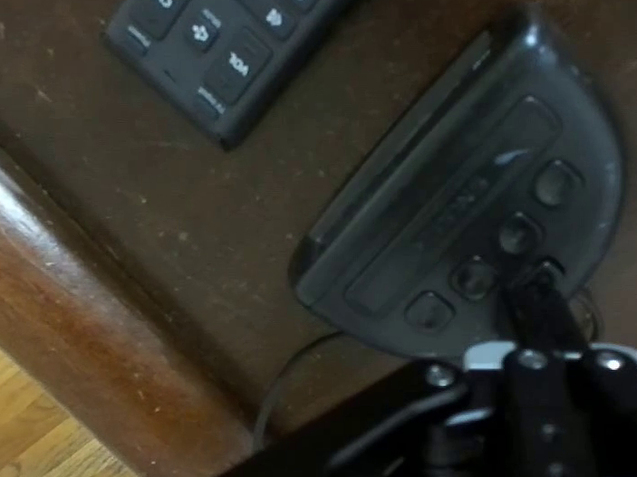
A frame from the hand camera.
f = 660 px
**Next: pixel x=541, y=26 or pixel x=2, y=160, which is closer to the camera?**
pixel x=541, y=26

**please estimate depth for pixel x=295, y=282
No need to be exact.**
18 centimeters

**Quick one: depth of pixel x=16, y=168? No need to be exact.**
23 centimeters

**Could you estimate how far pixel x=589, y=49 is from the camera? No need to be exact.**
18 centimeters

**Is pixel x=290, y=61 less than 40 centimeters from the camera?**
yes

